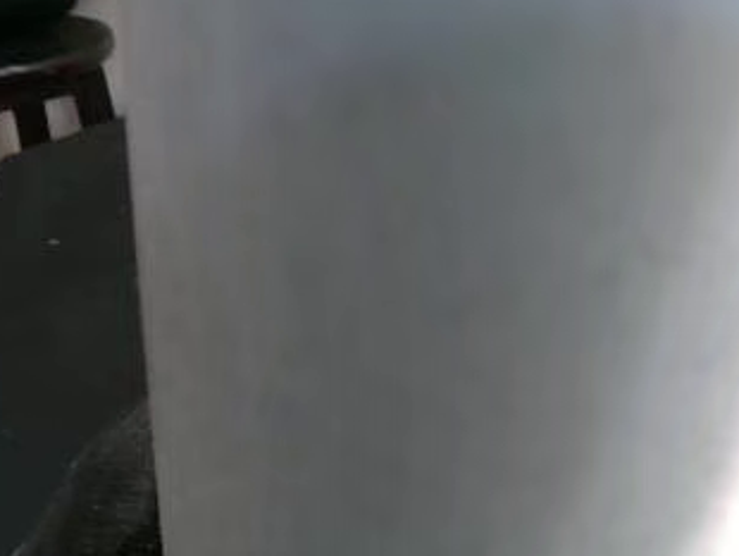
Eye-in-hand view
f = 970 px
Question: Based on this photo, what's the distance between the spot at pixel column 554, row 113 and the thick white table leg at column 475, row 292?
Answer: Looks like 1.0 cm.

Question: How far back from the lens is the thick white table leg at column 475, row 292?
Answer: Roughly 5.2 cm from the viewpoint.

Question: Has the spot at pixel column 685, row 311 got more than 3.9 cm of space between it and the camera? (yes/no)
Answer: yes

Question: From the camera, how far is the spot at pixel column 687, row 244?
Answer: I'd estimate 5.3 cm.

